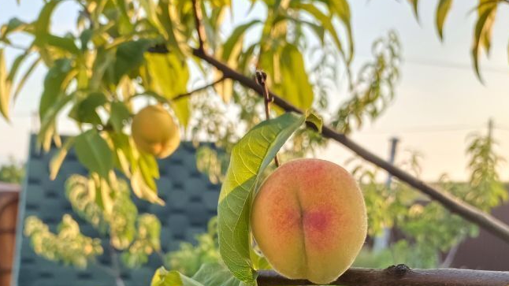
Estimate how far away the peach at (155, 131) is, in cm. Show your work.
Endpoints: (156, 104), (156, 158)
True size ~ 8.2 cm
Size in the image = 158 - 104 = 54 px
Focal length ~ 600 px
Depth = focal length * true size / size in the image = 600 * 8.2 / 54 = 91.1 cm
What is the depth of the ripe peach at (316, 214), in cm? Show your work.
Endpoints: (316, 158), (317, 285)
True size ~ 6.5 cm
Size in the image = sqrt((317 - 316)**2 + (285 - 158)**2) = 127 px
Depth = focal length * true size / size in the image = 600 * 6.5 / 127 = 30.7 cm
